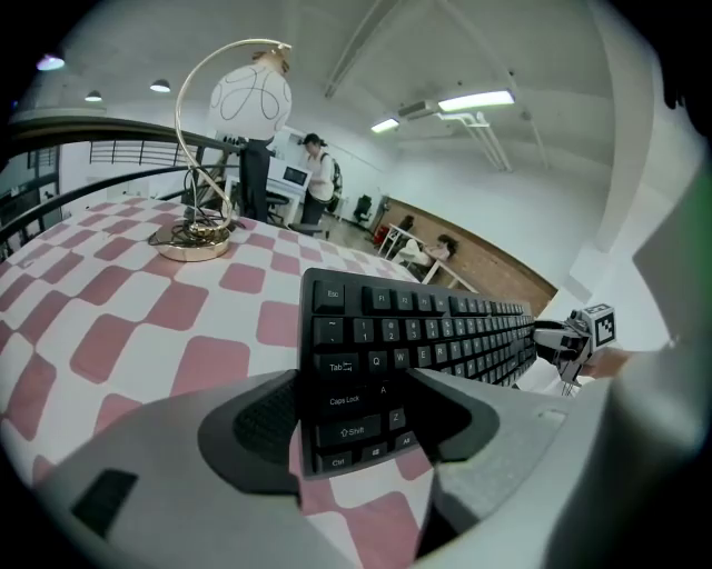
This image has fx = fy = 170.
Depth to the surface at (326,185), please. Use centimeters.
207.4
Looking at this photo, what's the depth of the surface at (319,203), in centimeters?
226.6
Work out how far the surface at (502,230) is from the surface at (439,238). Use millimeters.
1140
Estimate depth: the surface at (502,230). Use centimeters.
223.8
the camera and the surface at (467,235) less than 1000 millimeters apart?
No.
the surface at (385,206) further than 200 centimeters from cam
Yes.
